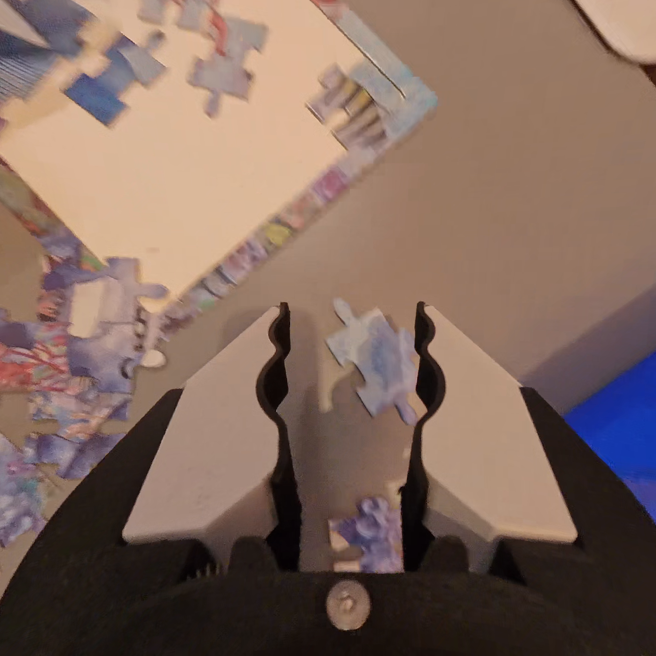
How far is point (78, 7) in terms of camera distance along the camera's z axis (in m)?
0.229

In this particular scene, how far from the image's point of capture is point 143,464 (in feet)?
0.243

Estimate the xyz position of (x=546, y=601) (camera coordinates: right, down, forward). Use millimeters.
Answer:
(29, 36, 47)

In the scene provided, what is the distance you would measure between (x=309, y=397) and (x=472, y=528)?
0.138m

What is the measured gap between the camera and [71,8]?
229 mm

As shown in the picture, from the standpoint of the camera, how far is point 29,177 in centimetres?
21.4

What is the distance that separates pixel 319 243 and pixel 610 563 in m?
0.182

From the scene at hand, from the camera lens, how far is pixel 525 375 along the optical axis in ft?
0.648

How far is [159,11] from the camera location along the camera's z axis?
0.229m

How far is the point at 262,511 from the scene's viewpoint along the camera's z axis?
6.9cm

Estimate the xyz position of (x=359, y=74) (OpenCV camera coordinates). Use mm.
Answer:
(20, -145, 224)

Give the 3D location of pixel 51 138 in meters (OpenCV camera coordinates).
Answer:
(-0.145, -0.100, 0.217)

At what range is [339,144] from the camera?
0.714 ft

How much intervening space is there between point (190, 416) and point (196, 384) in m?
0.011

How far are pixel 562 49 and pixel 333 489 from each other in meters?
0.289

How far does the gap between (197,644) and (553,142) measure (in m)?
0.271

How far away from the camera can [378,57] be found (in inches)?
8.89

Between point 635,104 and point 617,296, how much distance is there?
0.395 ft
